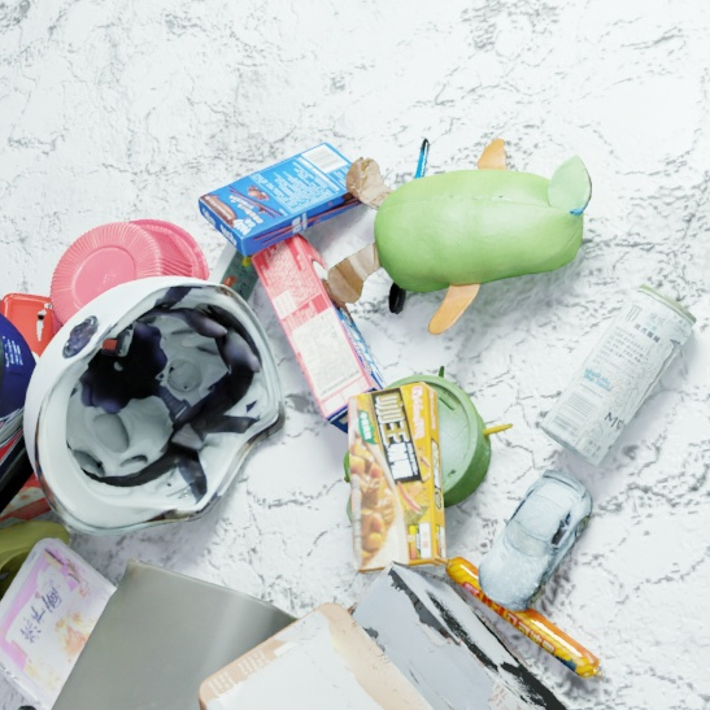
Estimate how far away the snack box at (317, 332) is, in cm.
114.2
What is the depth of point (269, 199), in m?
1.170
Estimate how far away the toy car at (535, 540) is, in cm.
97.0
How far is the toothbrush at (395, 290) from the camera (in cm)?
116.0
